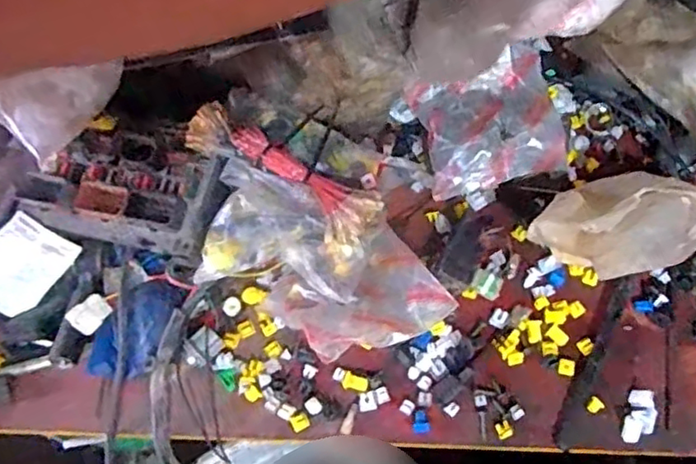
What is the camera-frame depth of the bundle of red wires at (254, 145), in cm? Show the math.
Edges: (204, 104), (363, 239)
Real size parallel to the image plane ≈ 16.6 cm
Apparent size = √((363 − 204)² + (239 − 104)²) = 209 px
Focal length ≈ 640 px
Distance from the camera = focal length × real size / apparent size = 640 × 16.6 / 209 = 50.8 cm
